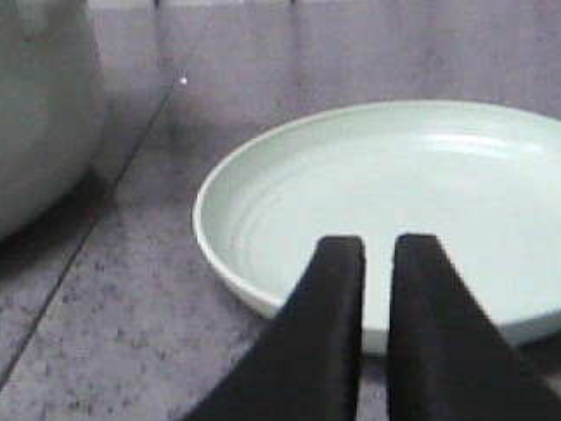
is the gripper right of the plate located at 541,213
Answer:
No.
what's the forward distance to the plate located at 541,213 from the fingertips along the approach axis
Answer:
24.4 centimetres.
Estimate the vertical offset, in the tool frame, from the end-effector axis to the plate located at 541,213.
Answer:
12.6 centimetres down.
